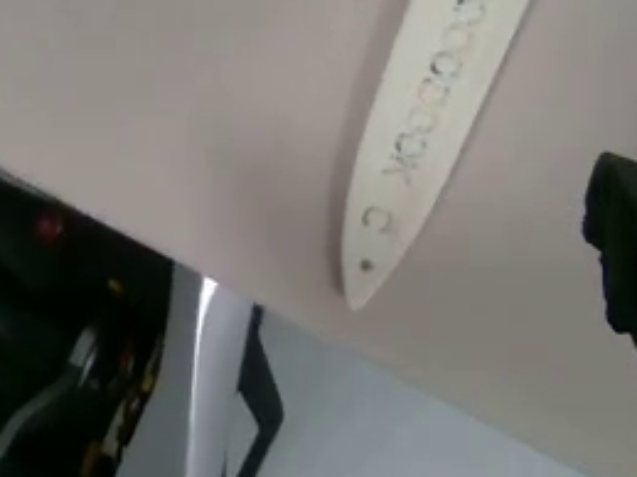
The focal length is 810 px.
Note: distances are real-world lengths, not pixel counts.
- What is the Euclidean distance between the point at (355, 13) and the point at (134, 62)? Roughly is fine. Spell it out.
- six centimetres
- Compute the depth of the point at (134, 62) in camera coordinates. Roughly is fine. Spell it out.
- twenty-one centimetres
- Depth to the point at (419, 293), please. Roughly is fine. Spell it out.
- twenty-two centimetres
